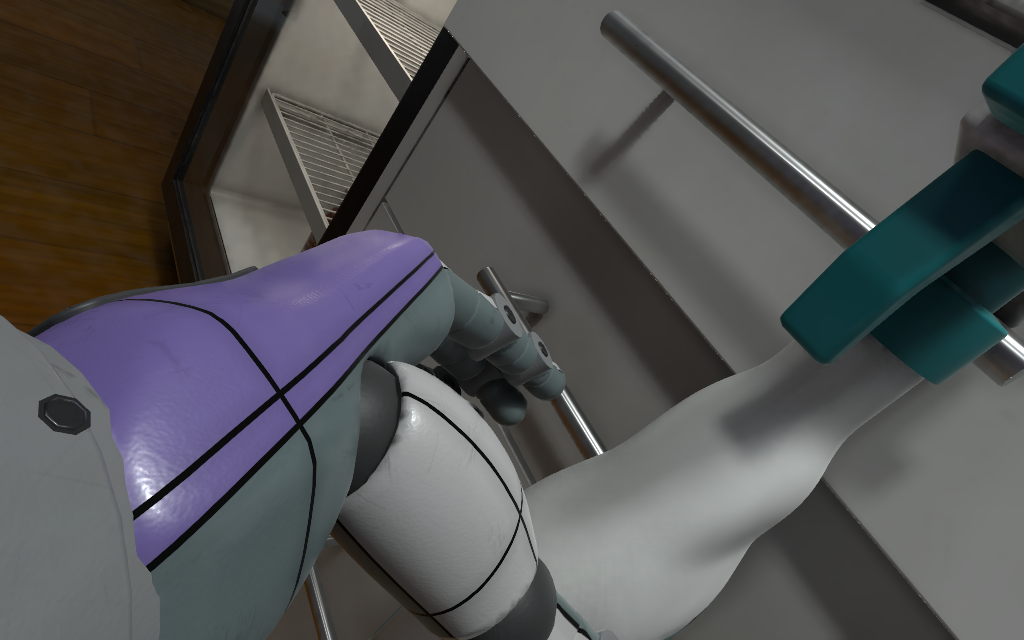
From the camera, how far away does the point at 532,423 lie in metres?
0.362

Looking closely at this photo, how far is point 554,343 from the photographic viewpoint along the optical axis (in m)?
0.357

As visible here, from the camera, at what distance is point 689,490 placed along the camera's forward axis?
15.6 centimetres

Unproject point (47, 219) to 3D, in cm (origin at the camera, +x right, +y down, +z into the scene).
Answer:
(-79.9, -17.3, 103.3)

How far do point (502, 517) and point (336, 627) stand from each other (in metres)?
0.461

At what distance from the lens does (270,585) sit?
6.6 centimetres

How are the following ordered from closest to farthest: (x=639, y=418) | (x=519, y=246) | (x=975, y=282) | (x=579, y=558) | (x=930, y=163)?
(x=975, y=282)
(x=579, y=558)
(x=930, y=163)
(x=639, y=418)
(x=519, y=246)

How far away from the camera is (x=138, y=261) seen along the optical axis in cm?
108.7

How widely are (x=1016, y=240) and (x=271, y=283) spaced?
14.1cm

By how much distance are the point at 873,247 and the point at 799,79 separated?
6.19 inches

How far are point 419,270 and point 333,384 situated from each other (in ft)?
0.160

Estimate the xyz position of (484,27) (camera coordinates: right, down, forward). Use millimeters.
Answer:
(-18, -188, 385)

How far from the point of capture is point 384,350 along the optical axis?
0.323 feet

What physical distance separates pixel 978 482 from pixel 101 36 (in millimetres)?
1995

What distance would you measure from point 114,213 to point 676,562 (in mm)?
1289

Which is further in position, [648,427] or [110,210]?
[110,210]

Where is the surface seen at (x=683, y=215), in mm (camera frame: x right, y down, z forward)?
(77, -47, 269)

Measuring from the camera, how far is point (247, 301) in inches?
3.04

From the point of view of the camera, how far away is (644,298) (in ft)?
1.042

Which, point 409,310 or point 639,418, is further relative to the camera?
point 639,418

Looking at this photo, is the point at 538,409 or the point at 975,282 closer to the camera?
the point at 975,282

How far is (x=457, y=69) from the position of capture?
1.497 ft

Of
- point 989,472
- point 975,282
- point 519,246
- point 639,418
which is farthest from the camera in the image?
point 519,246
